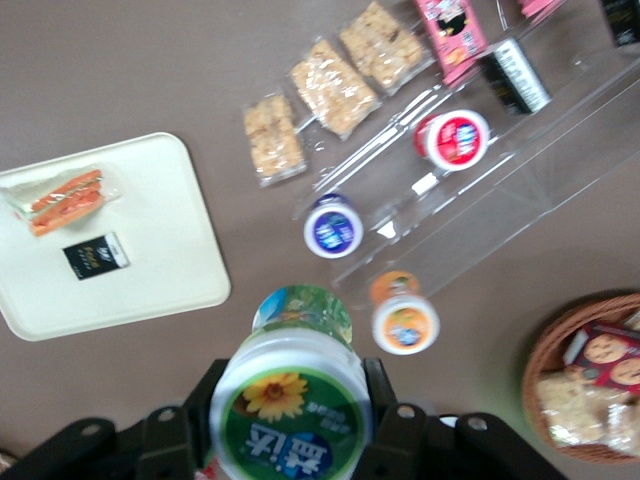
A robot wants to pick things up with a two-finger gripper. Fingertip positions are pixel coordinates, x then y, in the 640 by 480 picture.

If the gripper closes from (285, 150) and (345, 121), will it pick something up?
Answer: No

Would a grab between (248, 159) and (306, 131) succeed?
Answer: Yes

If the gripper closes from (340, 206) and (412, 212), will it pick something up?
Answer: No

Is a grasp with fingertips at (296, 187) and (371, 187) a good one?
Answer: No

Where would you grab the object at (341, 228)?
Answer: [[298, 222], [369, 227]]

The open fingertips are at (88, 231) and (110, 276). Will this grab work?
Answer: Yes

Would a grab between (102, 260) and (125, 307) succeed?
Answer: No

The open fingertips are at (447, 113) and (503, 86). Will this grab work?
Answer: No

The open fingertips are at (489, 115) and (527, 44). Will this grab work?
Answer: Yes

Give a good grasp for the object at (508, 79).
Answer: [[476, 90], [533, 58]]

